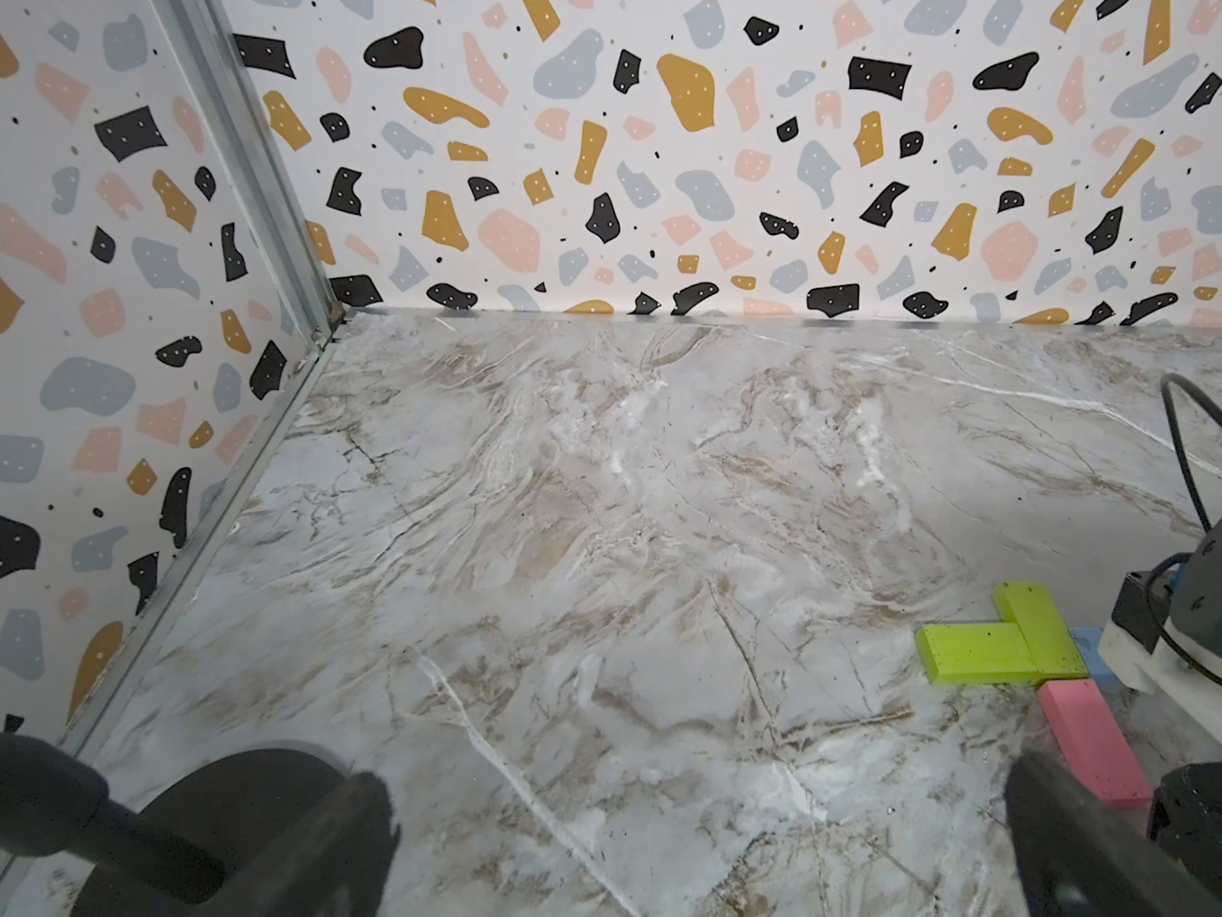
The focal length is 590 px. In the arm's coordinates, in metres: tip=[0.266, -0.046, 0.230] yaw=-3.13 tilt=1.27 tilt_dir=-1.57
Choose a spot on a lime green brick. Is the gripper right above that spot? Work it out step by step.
Lime green brick: pixel (1021, 599)
Where the gripper would land: below the picture
Offset right in the picture: about 0.222 m
Offset up in the picture: about 0.175 m
Picture right, in the arm's axes = (cos(yaw), sin(yaw)) = (cos(-3.13), sin(-3.13)) = (-1.000, -0.012)
Picture up, in the arm's axes = (-sin(yaw), cos(yaw)) = (0.012, -1.000)
Move = offset right * picture right + offset up * picture up = 0.222 * (-1.000, -0.012) + 0.175 * (0.012, -1.000) = (-0.220, -0.178) m
Goal = tip + move = (0.266, -0.046) + (-0.220, -0.178) = (0.046, -0.224) m
Length of the move = sqrt((-0.220)^2 + (-0.178)^2) = 0.283 m
Lined up (within 0.02 m)? 0.283 >= 0.02, so no
